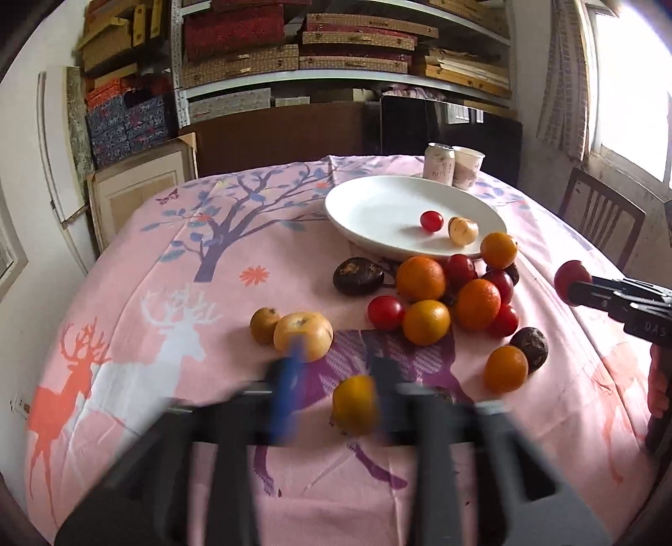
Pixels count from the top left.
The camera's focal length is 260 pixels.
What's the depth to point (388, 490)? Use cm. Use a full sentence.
The distance between the lens and point (388, 490) is 11.2 centimeters.
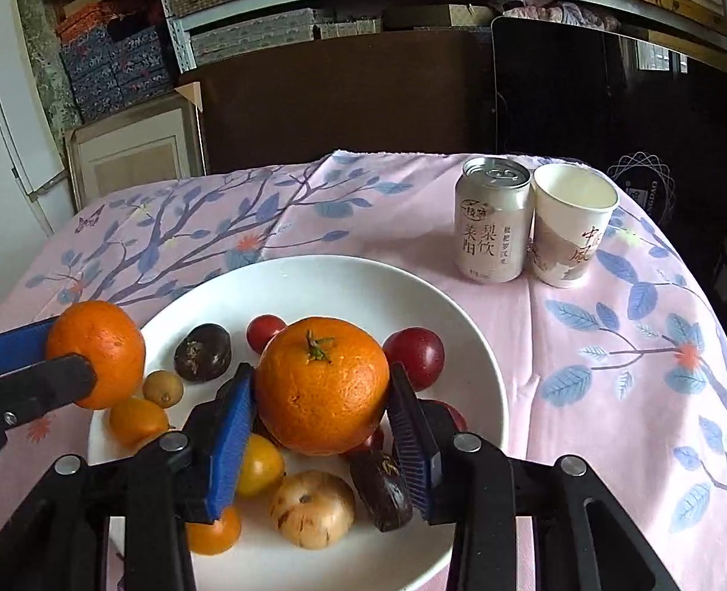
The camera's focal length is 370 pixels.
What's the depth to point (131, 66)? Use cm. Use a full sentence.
The distance between the lens and point (131, 66) is 93.1 centimeters.
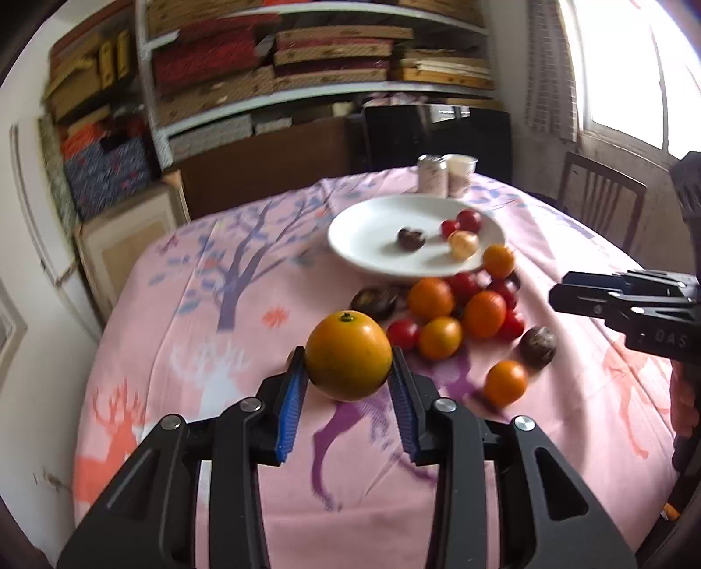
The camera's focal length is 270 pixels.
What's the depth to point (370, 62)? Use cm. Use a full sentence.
The distance between the lens and point (370, 62) is 96.8 centimeters.
